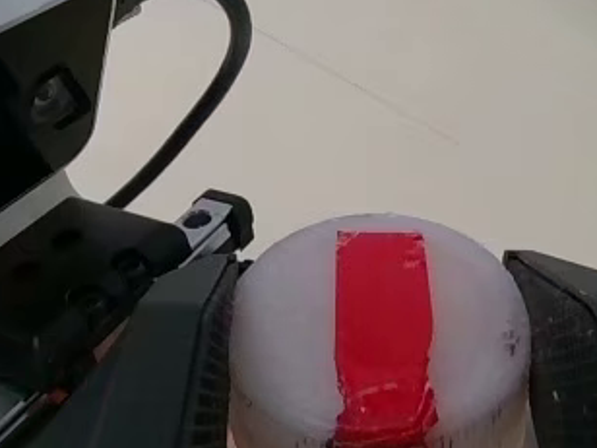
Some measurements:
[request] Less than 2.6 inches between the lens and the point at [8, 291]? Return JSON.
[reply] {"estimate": false}
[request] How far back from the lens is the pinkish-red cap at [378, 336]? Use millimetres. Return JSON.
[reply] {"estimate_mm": 86}
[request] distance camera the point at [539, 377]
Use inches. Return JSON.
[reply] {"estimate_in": 3.5}
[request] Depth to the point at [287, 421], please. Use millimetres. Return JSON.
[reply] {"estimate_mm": 82}
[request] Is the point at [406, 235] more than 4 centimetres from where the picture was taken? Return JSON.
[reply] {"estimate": true}
